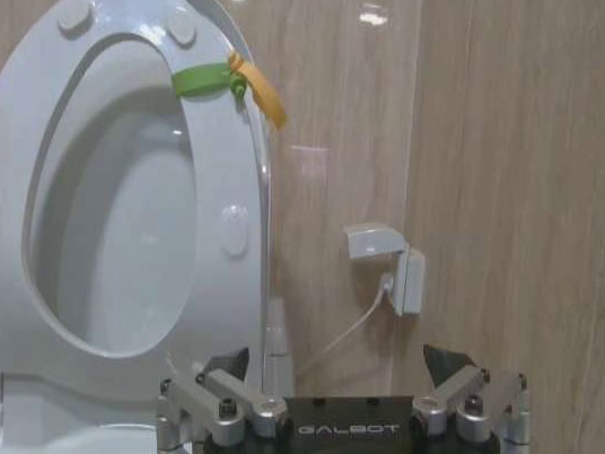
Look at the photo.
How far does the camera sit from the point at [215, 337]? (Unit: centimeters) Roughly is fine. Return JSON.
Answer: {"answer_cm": 43}
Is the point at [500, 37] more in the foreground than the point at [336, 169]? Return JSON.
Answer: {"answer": true}
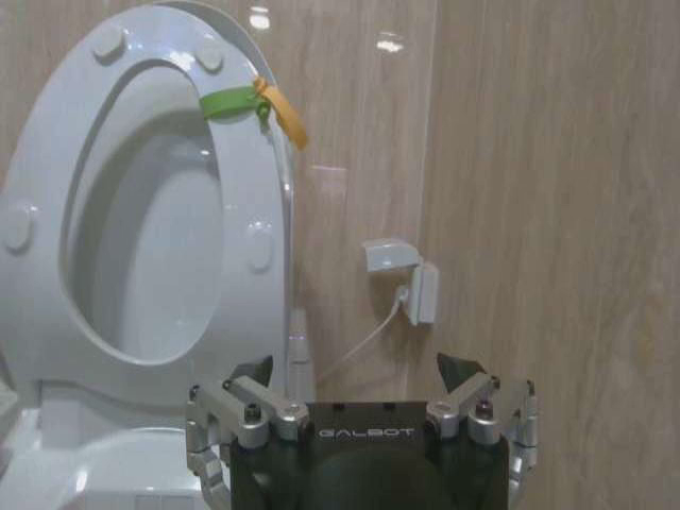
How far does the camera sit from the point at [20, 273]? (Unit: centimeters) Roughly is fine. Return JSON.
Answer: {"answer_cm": 43}
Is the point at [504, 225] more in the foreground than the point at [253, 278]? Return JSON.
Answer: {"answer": false}
